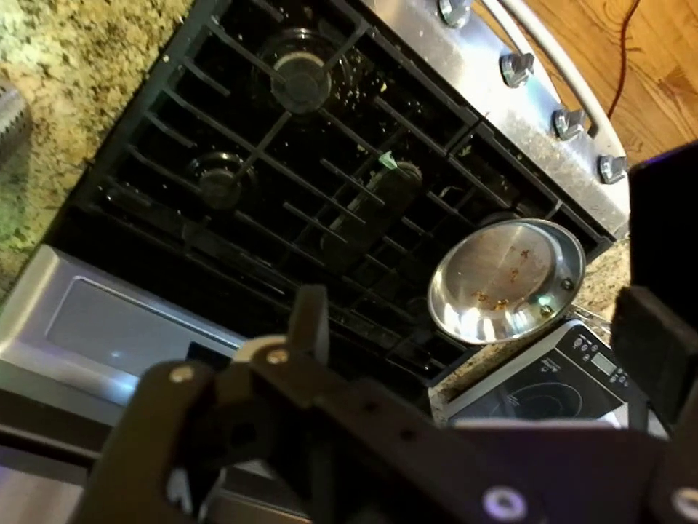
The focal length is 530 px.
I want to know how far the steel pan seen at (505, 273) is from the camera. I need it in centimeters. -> Looks like 93.7cm.
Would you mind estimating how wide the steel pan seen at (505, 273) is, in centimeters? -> About 26.8cm, judging by the image.
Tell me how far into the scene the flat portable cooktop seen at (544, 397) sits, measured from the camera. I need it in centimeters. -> 113.7cm, roughly.
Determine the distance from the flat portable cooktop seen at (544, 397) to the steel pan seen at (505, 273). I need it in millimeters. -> Just about 359mm.
